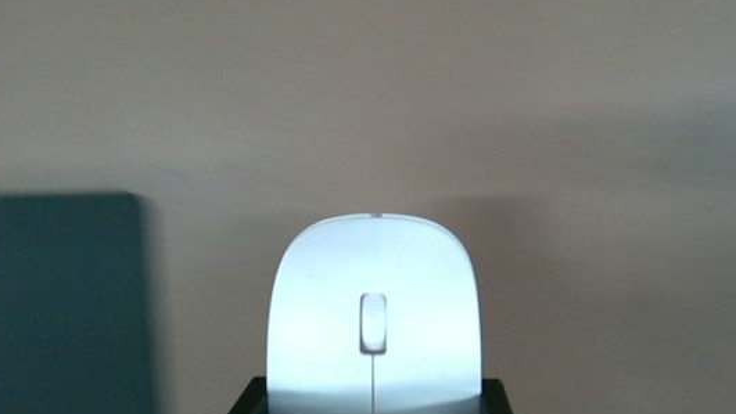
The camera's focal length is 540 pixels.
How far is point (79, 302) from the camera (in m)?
0.24
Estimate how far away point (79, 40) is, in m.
0.23
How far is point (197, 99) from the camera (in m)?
0.23
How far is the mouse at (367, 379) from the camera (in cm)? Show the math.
Physical span ≈ 5.8 cm
Opposite edges: (266, 379), (480, 379)
Apparent span = 480 - 266 = 214 px
Distance = focal length * physical span / apparent span = 540 * 5.8 / 214 = 14.6 cm
